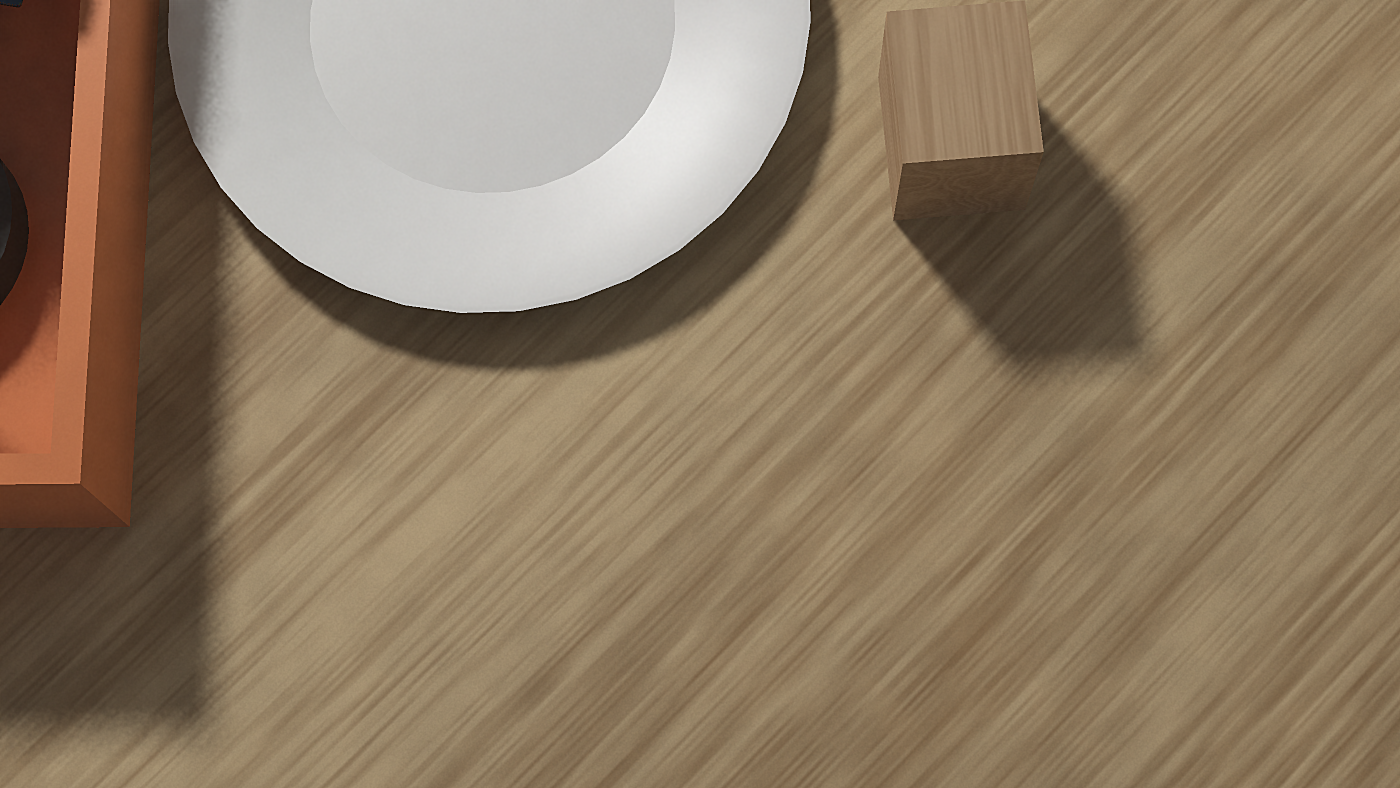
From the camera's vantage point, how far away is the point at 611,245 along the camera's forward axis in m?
0.990

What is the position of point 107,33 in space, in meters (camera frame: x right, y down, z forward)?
(-0.226, -0.138, 0.953)

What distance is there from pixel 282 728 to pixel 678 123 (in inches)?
11.29

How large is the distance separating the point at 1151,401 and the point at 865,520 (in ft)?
0.404

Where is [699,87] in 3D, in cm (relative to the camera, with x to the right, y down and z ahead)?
(0.0, -12.4, 101.3)

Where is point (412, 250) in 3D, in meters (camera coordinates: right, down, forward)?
(-0.114, -0.057, 0.993)

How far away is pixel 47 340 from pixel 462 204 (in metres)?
0.174

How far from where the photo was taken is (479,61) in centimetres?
102.3

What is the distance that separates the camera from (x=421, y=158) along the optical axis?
3.322ft

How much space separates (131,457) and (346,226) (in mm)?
124

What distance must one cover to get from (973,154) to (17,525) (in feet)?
1.306

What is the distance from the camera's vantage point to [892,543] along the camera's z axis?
971mm

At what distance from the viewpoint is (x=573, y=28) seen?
3.367 ft

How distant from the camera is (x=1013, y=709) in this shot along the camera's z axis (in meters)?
0.954

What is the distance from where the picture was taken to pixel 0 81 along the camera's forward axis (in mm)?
1026

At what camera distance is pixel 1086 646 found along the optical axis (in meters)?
0.959

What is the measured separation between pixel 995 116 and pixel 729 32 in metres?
0.129

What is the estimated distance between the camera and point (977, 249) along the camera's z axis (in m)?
1.002
